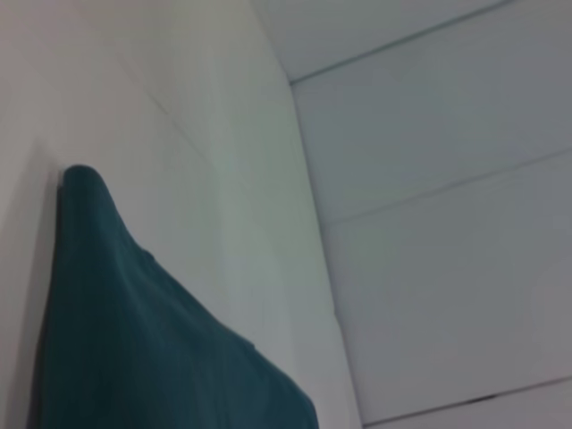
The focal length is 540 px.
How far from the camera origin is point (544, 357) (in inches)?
33.21

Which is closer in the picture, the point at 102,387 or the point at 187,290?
the point at 102,387

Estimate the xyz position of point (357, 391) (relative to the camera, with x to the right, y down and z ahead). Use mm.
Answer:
(129, 290, 918)

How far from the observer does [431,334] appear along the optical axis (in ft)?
3.015

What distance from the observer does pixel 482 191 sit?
99.3 centimetres

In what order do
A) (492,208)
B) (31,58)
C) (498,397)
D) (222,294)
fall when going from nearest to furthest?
(31,58) → (222,294) → (498,397) → (492,208)

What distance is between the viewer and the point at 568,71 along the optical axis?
1024mm

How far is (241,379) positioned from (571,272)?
2.311ft

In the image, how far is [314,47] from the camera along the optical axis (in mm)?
1171

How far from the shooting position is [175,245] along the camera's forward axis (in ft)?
1.377

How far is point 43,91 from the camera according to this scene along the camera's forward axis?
0.314 metres

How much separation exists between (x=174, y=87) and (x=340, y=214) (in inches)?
23.80

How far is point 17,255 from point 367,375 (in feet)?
2.510

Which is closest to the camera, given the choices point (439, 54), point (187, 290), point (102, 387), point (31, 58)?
point (102, 387)

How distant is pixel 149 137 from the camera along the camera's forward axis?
43.5cm

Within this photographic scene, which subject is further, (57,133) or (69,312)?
(57,133)

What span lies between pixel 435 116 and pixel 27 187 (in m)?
0.942

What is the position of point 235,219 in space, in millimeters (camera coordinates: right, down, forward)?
(-48, 1, 583)

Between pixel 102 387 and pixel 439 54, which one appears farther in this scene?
pixel 439 54

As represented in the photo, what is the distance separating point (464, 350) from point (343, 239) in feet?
0.972

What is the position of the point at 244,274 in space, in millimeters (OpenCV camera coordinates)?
(-37, 58, 557)

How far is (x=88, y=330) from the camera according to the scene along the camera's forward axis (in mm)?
254

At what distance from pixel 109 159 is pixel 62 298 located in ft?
0.422
